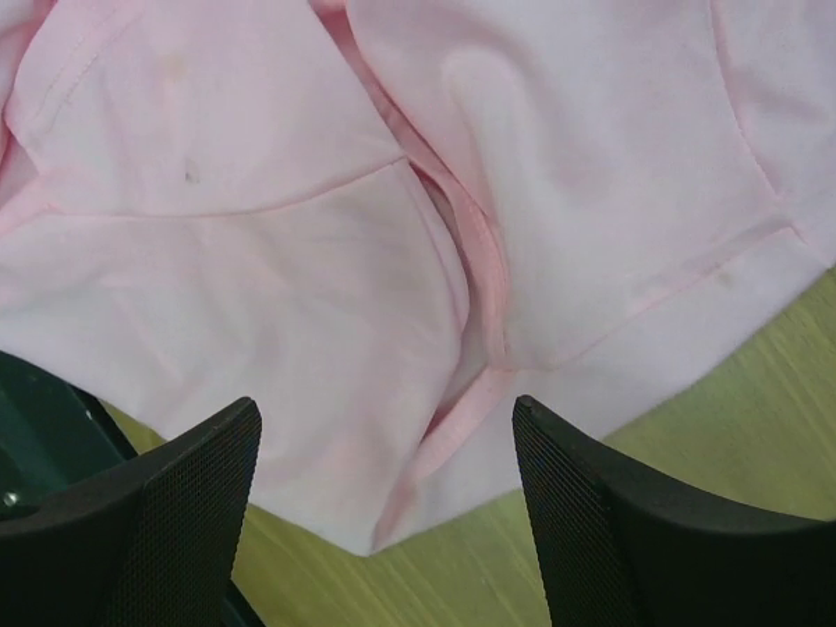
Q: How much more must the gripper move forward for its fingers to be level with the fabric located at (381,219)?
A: That'd be 0.095 m.
